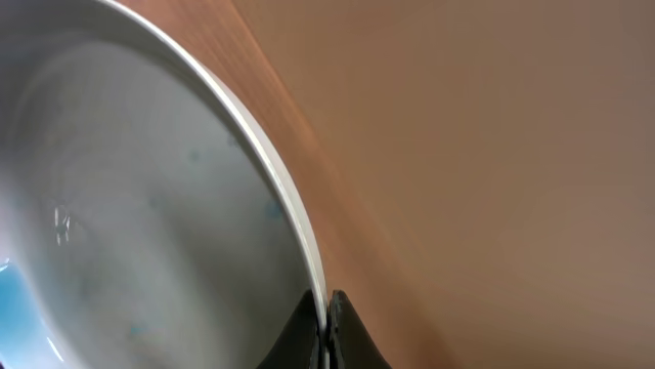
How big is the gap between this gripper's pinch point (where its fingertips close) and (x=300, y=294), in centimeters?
2.0

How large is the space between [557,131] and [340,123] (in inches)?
12.32

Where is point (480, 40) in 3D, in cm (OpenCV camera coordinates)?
(19.8, -18.1, 41.8)

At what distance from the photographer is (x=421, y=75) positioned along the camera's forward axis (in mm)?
472

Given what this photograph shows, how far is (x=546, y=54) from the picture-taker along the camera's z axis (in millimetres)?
396

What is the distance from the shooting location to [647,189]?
42.6 cm

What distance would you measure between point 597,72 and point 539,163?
0.431ft

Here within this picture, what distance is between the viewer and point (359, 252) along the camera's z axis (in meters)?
0.618

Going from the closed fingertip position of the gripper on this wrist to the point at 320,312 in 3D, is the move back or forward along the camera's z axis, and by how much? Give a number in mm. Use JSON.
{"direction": "back", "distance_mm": 17}

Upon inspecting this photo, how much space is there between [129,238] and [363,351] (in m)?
0.118

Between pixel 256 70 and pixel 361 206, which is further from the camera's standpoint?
pixel 361 206

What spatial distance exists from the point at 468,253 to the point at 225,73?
512mm

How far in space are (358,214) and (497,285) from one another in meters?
0.288

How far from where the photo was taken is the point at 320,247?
53.9 cm

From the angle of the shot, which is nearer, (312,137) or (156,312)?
(156,312)

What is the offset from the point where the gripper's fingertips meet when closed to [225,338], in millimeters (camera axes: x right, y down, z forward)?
(-39, 27, 36)

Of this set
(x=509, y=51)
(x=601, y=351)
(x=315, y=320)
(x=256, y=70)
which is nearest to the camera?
(x=315, y=320)

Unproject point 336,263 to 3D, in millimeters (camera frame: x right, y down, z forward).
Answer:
(19, 135, 556)

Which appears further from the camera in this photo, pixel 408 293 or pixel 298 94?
pixel 408 293

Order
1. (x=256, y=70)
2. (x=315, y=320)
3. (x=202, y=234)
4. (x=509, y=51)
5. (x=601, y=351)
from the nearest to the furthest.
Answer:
1. (x=315, y=320)
2. (x=202, y=234)
3. (x=509, y=51)
4. (x=256, y=70)
5. (x=601, y=351)

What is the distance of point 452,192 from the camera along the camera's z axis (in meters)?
0.548

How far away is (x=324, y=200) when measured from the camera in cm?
58.2

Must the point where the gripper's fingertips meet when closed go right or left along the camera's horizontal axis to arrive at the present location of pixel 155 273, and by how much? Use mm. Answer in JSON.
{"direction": "left", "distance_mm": 70}

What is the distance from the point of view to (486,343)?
0.708 metres

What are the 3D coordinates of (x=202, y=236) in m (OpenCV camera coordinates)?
(-0.047, 0.020, 0.126)

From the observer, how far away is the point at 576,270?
0.529 meters

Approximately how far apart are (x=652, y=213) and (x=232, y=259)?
567 mm
